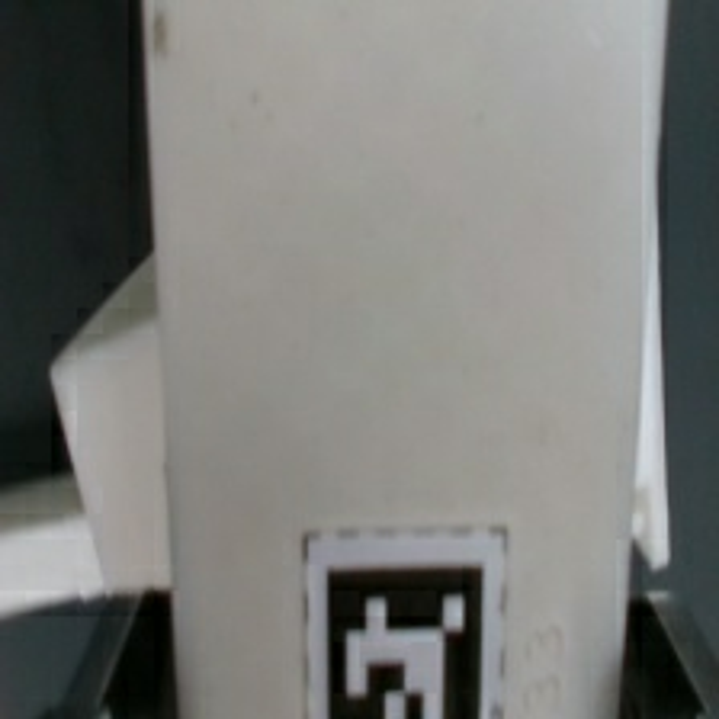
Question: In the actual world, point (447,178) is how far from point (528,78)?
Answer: ~11mm

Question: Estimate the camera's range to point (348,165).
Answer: ~62mm

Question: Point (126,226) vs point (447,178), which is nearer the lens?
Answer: Point (447,178)

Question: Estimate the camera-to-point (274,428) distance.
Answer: ~66mm

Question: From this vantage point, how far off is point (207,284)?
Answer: ~64mm

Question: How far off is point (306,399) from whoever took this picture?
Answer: ~66mm

